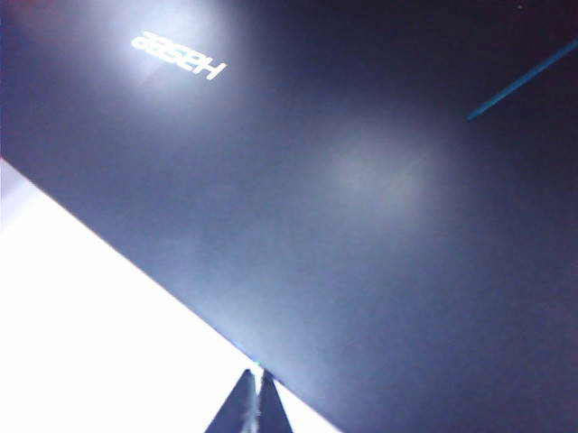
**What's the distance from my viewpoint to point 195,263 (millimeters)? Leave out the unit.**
118

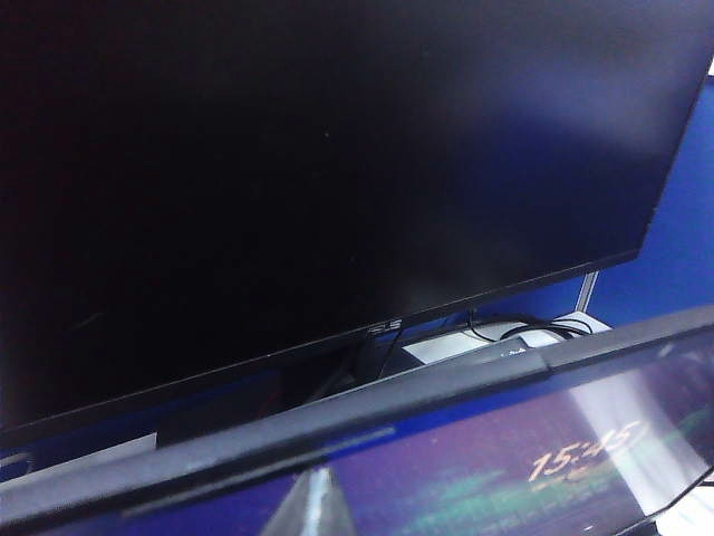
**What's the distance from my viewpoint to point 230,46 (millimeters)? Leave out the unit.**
204

